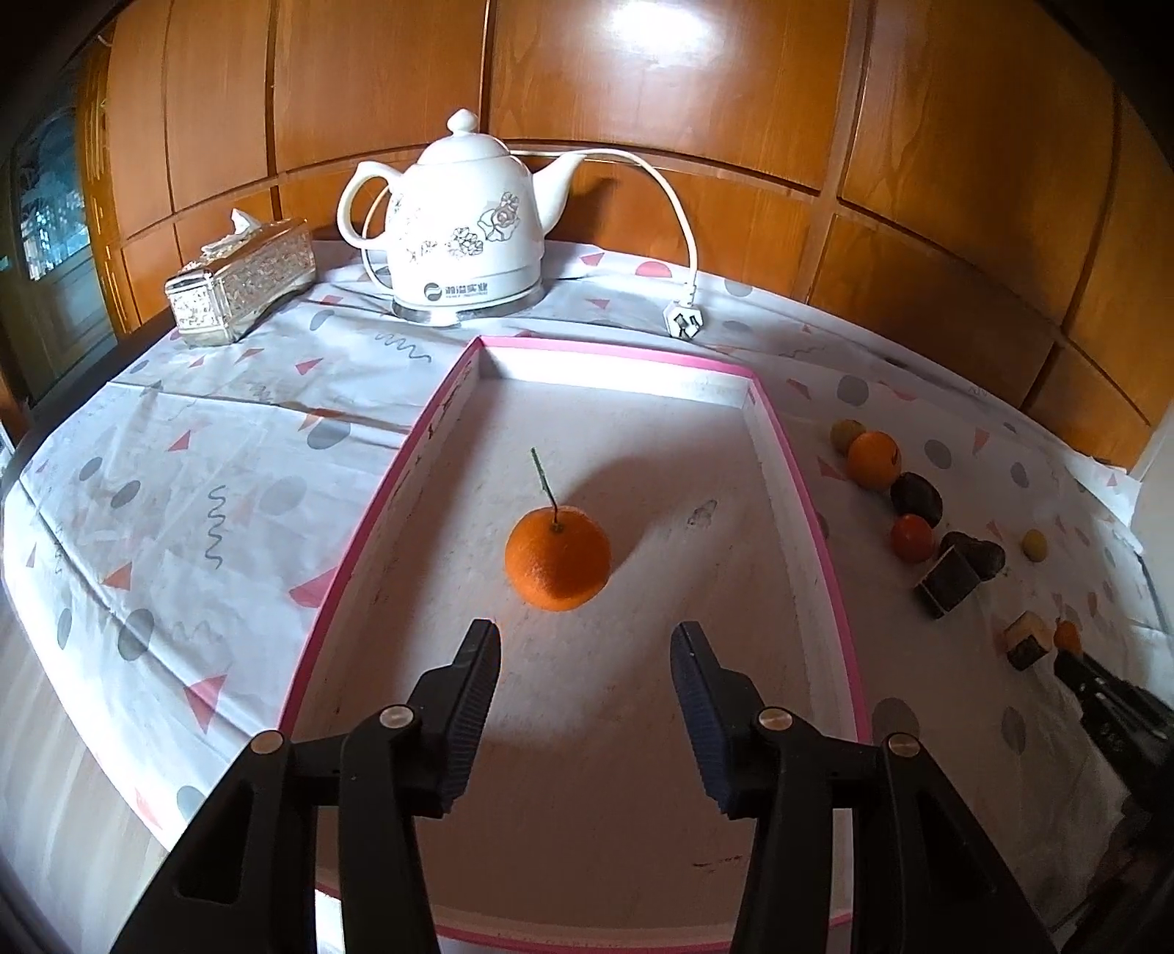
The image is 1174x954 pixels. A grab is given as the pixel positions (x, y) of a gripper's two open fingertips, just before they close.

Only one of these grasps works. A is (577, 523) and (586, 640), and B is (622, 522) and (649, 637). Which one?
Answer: A

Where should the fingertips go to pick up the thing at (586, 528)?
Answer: [[492, 579], [617, 566]]

